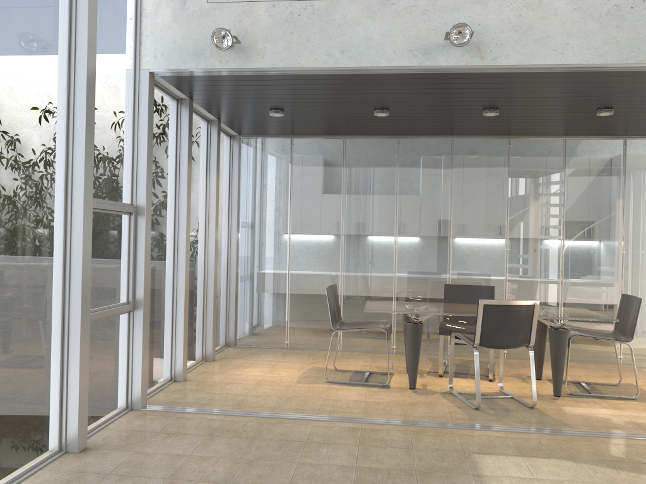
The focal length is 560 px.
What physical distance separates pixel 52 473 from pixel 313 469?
4.93ft

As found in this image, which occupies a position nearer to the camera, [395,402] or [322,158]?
[395,402]

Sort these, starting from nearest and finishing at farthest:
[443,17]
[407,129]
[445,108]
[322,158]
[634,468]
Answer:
[634,468], [443,17], [445,108], [407,129], [322,158]

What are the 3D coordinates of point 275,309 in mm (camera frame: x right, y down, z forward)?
(-603, 851, 7088)

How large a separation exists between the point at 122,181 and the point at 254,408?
208 cm

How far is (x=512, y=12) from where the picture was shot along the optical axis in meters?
4.11

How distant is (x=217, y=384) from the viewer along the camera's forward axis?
5257mm

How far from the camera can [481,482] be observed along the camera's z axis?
3221mm

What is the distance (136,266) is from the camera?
14.5ft

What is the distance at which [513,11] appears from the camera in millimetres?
4114

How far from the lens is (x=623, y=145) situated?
6.61 meters

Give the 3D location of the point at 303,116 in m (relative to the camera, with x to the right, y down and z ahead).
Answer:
(-0.21, -1.33, 5.96)

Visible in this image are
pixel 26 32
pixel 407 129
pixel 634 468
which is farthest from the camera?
pixel 407 129

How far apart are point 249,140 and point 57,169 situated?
391 centimetres

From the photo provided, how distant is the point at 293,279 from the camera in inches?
278

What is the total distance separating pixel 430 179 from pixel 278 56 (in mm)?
3153

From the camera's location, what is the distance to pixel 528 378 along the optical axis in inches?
228

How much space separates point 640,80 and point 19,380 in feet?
15.8

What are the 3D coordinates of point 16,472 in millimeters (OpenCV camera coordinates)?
(-1701, 1284, 3107)

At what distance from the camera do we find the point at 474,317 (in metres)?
6.20

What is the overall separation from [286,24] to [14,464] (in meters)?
3.45

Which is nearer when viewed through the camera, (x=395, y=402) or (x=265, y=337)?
(x=395, y=402)

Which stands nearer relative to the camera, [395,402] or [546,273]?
[395,402]
